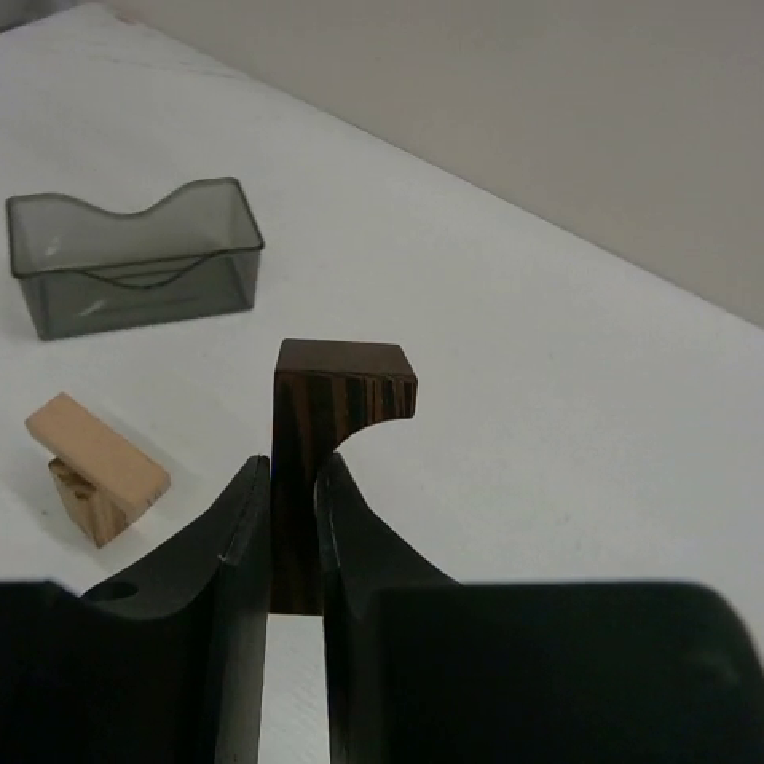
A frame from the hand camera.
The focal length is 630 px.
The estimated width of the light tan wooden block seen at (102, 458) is 26mm.
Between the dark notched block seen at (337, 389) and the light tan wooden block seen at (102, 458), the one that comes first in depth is the dark notched block.
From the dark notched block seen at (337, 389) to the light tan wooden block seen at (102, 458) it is 204mm.
